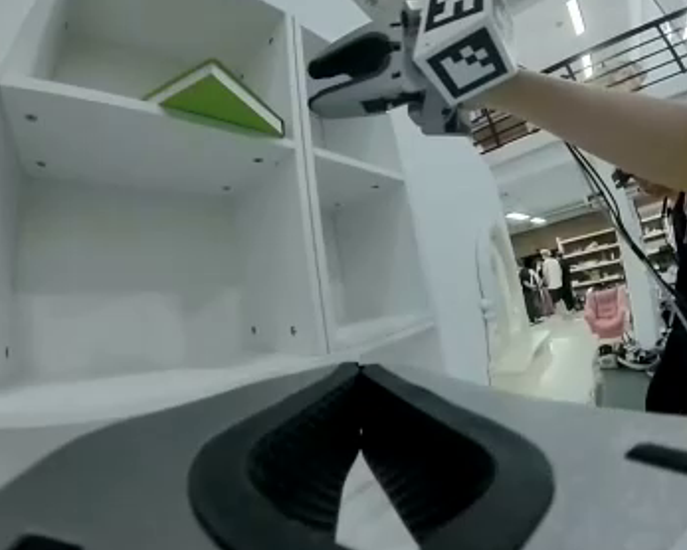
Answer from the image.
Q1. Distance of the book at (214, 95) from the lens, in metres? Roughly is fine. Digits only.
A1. 0.30

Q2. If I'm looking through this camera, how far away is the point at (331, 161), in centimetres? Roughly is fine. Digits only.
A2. 49

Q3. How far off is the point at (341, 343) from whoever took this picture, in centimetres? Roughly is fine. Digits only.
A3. 44

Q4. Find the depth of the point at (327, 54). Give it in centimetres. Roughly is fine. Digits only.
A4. 28

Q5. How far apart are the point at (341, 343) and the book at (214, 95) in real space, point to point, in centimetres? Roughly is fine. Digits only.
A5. 37

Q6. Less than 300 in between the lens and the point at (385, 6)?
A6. yes

